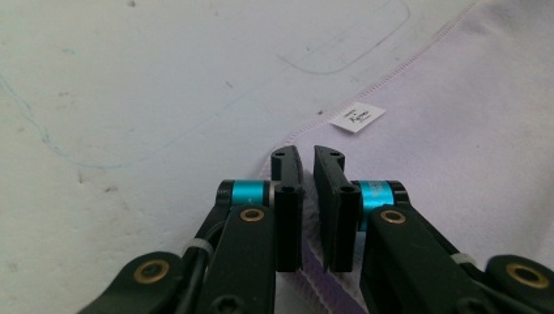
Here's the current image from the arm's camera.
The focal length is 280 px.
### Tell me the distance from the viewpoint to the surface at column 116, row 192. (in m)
0.123

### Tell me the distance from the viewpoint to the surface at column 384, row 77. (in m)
0.188

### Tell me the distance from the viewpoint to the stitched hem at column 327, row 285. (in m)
0.088

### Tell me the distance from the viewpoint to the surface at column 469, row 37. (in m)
0.227

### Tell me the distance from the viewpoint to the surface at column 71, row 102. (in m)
0.145

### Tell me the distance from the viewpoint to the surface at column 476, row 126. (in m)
0.170

